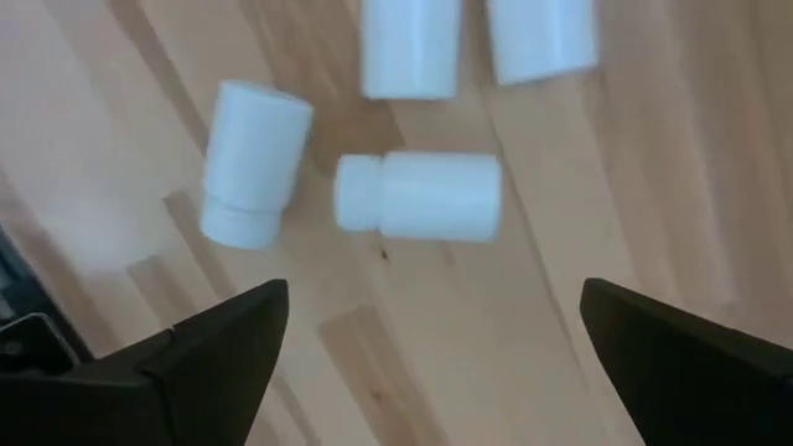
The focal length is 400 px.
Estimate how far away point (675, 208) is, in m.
0.204
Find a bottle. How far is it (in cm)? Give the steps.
Position in the image: (411, 193)
Edge pixels: (335, 196), (501, 196)
Apparent span = 501 - 335 = 166 px
Real span ≈ 7.1 cm
Depth = focal length * real span / apparent span = 400 * 7.1 / 166 = 17.1 cm
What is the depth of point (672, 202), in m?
0.203
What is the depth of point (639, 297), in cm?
9.0
